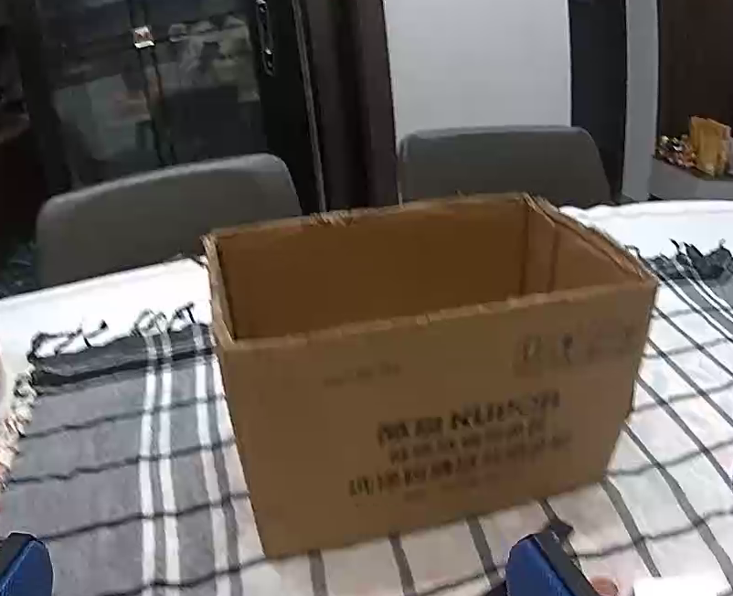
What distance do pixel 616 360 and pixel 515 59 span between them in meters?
1.49

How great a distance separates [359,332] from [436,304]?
18.5 centimetres

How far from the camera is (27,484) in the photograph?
0.35 meters

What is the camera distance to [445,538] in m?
0.31

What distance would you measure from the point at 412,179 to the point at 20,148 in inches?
93.14

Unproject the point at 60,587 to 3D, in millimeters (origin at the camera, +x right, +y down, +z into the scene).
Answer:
(-185, 175, 274)

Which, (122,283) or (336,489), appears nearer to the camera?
(336,489)

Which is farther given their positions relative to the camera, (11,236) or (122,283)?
(11,236)

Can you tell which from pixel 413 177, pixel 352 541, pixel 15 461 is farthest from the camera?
pixel 413 177

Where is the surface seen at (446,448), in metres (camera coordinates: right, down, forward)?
(0.043, 0.077, 0.286)

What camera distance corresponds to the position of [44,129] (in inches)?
53.56

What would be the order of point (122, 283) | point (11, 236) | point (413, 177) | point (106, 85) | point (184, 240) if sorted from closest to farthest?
point (122, 283) → point (184, 240) → point (413, 177) → point (106, 85) → point (11, 236)

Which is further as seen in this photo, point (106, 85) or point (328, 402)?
point (106, 85)

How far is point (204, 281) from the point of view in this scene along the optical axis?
0.66 metres

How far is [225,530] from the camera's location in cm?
32.1

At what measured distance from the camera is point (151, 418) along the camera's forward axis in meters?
0.42

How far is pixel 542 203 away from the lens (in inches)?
15.21

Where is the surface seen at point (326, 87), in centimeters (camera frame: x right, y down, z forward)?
(-10.0, -63.2, 159.8)

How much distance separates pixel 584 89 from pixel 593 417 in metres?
3.33

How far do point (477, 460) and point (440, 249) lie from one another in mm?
158

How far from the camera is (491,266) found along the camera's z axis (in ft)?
1.36

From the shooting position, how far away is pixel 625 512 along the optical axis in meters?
0.32

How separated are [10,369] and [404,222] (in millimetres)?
430
